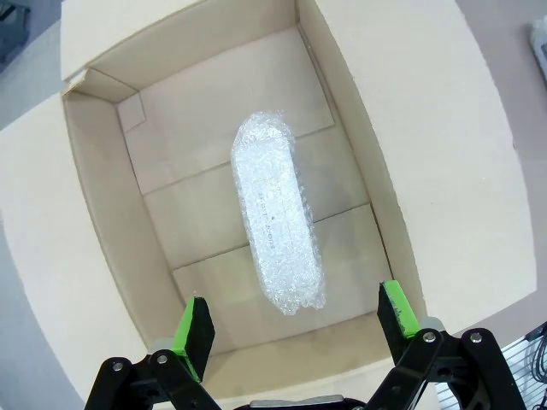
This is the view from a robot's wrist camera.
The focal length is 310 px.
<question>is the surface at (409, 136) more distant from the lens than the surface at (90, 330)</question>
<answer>no</answer>
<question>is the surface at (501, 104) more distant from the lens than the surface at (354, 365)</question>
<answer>no</answer>
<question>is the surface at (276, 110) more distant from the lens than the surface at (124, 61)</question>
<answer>yes</answer>
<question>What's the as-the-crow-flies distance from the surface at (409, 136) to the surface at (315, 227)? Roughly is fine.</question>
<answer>~15 cm</answer>
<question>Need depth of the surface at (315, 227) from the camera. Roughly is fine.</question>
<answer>The camera is 33 cm from the surface at (315, 227).</answer>
